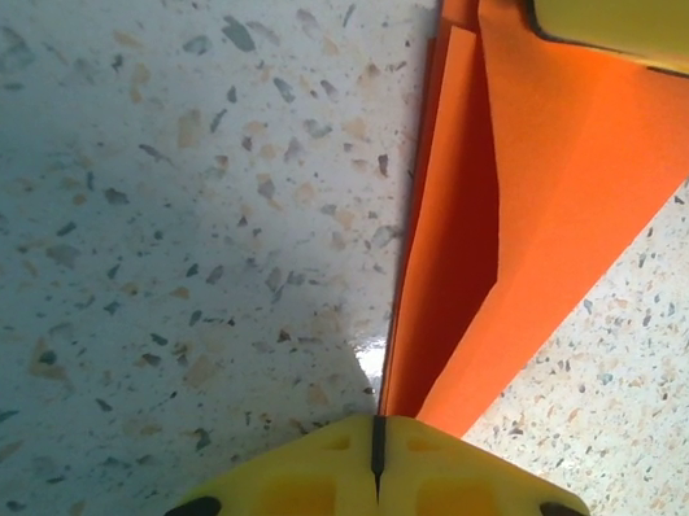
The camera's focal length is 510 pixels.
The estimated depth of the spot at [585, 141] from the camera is 10 cm.
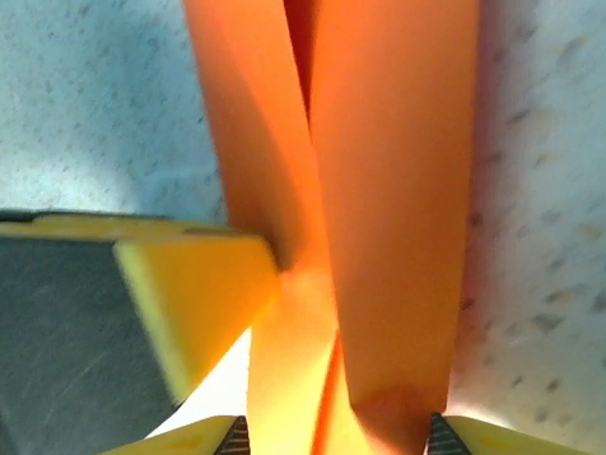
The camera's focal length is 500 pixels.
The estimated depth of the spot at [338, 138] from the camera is 9 cm.
